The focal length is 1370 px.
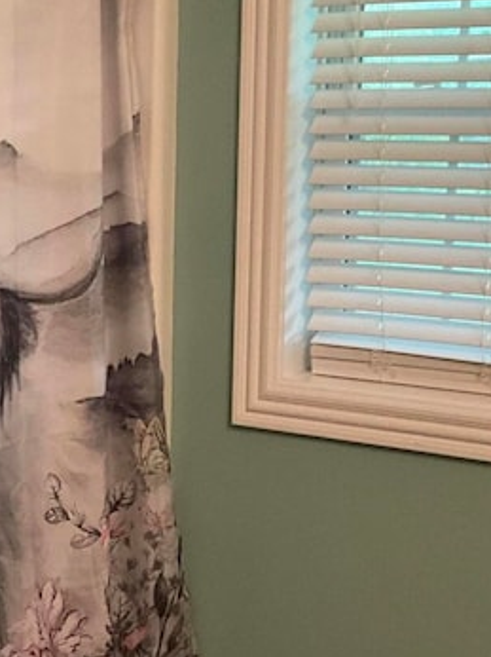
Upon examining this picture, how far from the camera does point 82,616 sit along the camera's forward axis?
2.17 metres

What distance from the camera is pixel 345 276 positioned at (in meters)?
2.25

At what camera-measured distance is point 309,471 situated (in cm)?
227

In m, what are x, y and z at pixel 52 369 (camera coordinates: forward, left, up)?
(2.10, 0.30, -0.06)

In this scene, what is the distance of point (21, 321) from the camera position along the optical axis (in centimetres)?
204

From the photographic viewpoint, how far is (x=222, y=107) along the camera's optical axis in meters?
2.29

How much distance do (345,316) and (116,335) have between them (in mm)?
380

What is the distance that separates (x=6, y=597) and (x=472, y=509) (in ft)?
2.37

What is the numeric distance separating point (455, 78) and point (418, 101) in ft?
0.24

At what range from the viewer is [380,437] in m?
2.19

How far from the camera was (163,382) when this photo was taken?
93.2 inches

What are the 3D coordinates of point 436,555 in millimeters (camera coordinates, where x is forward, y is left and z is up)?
(2181, -301, -355)

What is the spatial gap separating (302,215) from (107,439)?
1.61 feet

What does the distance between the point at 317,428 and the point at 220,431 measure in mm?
193

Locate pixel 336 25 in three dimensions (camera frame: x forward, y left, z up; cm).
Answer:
(219, -15, 49)

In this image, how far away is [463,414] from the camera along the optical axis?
2121 millimetres

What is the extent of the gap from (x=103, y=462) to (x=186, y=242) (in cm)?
41

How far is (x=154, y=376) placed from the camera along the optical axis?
2.27m
